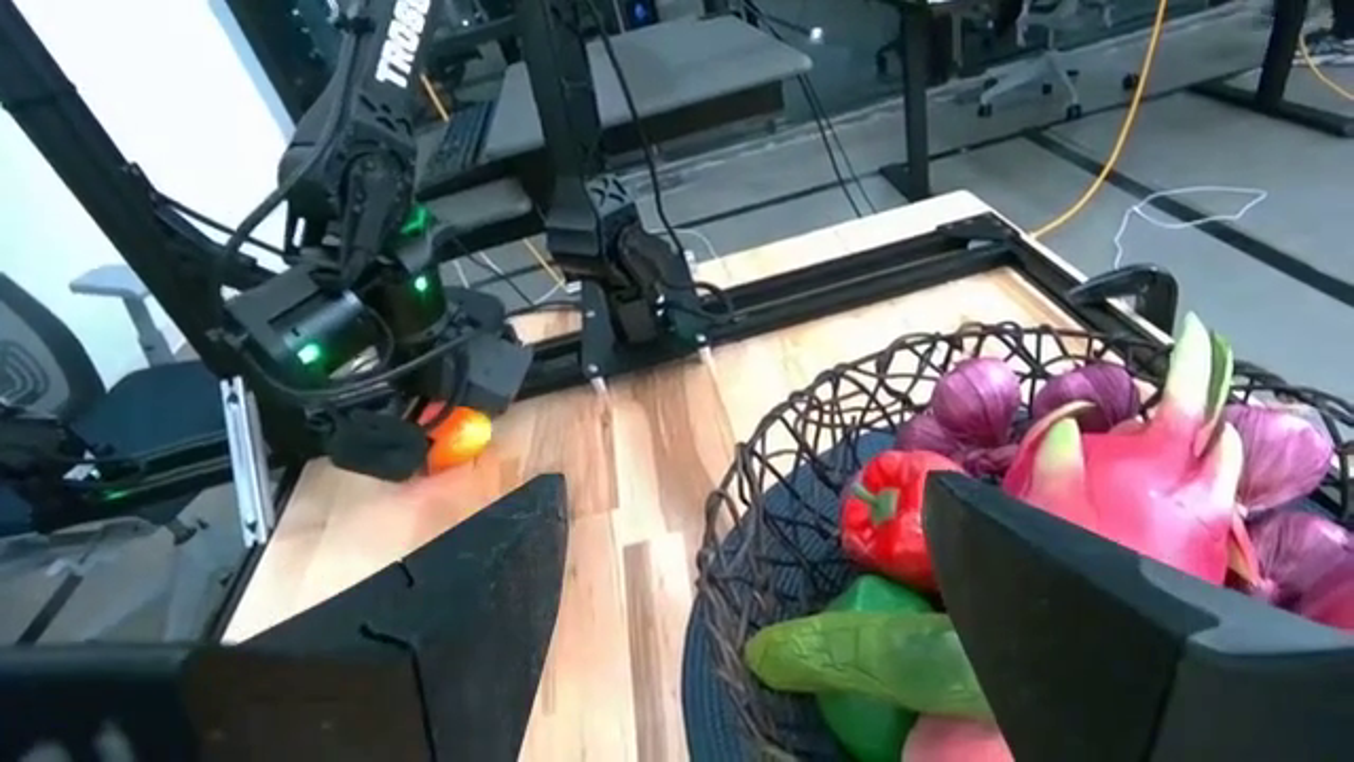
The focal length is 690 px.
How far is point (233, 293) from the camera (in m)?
0.58
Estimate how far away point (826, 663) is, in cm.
27.7
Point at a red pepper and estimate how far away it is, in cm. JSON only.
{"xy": [881, 506], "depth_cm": 34.2}
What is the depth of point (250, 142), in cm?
295.2
